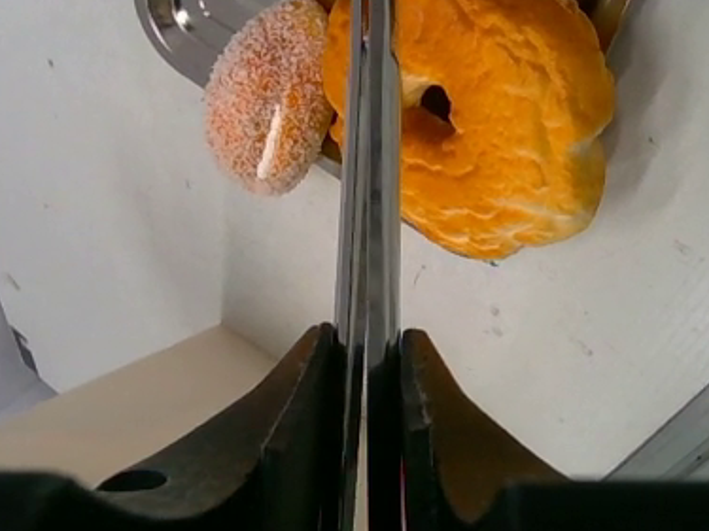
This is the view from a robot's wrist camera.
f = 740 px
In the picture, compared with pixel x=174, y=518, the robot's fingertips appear higher.
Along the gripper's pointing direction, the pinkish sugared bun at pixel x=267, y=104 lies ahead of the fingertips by 19 centimeters.
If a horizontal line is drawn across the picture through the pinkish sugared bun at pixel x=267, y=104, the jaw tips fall below it.
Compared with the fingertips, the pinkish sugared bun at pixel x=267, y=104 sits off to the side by 6 centimeters left.
